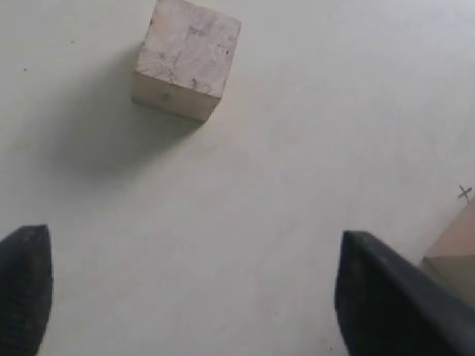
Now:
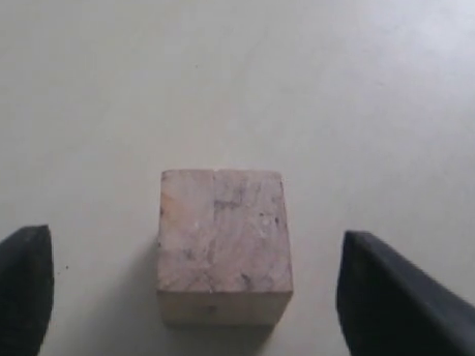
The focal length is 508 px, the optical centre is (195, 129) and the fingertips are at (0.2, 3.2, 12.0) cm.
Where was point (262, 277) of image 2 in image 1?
[205, 84]
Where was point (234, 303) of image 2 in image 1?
[182, 96]
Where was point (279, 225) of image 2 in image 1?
[228, 55]
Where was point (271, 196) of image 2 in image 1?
[229, 35]
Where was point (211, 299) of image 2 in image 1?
[168, 88]
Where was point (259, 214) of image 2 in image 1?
[216, 45]
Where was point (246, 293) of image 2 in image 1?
[192, 90]
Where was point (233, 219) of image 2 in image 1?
[198, 42]
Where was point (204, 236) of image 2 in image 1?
[175, 47]
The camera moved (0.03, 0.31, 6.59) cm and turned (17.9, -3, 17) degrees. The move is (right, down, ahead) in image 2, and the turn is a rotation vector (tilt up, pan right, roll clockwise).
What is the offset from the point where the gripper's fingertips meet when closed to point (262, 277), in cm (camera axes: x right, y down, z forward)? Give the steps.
Match in image 1: (205, 84)
Lens distortion: small
Corrected for the turn = (205, 84) rotated by (-17.9, 3, -17) degrees = (242, 237)
Parallax in y = 237 − 277 = -40 px
Pixels from centre = 237 − 129 = 108 px
Depth = (focal length × move down − pixels from centre × move ahead) ÷ parallax = (508 × 0.31 − 108 × 6.59) ÷ (-40) = (157.48 − 711.72) ÷ (-40) = -554.24 ÷ (-40) = 13.9 cm
Right of the camera = (x − centre x) × depth ÷ focal length = (262 − 195) × 13.9 ÷ 508 = 1.8 cm
Down from the camera = (y − centre y) × depth ÷ focal length = (277 − 129) × 13.9 ÷ 508 = 4.0 cm
Offset = (right, down, depth) − fingertips = (1.8, 4.0, 13.9) − (0.2, 3.2, 12.0) = (1.6, 0.8, 1.9) cm
Is that point where the fingertips would close? no
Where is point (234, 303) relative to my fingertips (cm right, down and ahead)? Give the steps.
Match in image 1: (182, 96)
Lens distortion: small
Corrected for the turn = (182, 96) rotated by (-17.9, 3, -17) degrees = (223, 256)
Parallax in y = 256 − 303 = -47 px
Pixels from centre = 256 − 129 = 127 px
Depth = (focal length × move down − pixels from centre × move ahead) ÷ parallax = (508 × 0.31 − 127 × 6.59) ÷ (-47) = (157.48 − 836.93) ÷ (-47) = -679.45 ÷ (-47) = 14.5 cm
Right of the camera = (x − centre x) × depth ÷ focal length = (234 − 195) × 14.5 ÷ 508 = 1.1 cm
Down from the camera = (y − centre y) × depth ÷ focal length = (303 − 129) × 14.5 ÷ 508 = 5.0 cm
Offset = (right, down, depth) − fingertips = (1.1, 5.0, 14.5) − (0.2, 3.2, 12.0) = (0.9, 1.8, 2.5) cm
Is that point where the fingertips would close? no
